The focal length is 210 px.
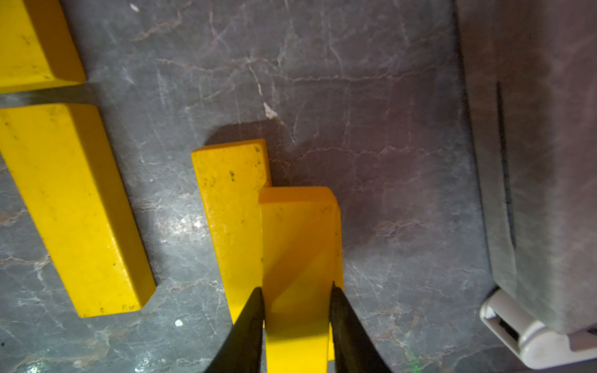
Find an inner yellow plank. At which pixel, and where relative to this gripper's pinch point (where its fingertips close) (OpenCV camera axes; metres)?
(229, 209), offset (-0.029, -0.040, -0.004)

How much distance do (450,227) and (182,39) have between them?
0.163 metres

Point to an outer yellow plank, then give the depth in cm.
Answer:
(298,259), 8.5 cm

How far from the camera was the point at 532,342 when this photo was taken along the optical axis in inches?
4.38

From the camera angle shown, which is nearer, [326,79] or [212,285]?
[326,79]

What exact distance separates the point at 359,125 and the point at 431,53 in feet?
0.140

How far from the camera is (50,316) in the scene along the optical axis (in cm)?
11.7

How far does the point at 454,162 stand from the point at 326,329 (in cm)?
10.1

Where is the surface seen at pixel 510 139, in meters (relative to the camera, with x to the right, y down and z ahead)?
(0.087, -0.016, 0.084)

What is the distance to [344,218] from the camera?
115 mm

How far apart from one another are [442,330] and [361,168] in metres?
0.126

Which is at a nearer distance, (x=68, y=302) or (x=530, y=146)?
(x=530, y=146)

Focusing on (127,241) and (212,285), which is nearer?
(127,241)

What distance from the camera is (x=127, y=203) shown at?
0.100m

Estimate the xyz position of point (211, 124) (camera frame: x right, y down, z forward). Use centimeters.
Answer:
(-3.9, -2.5, 9.7)

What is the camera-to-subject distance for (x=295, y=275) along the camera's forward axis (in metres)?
0.087

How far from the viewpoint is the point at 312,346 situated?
0.097 metres

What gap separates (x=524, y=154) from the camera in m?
0.081

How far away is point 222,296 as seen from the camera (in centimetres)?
12.1
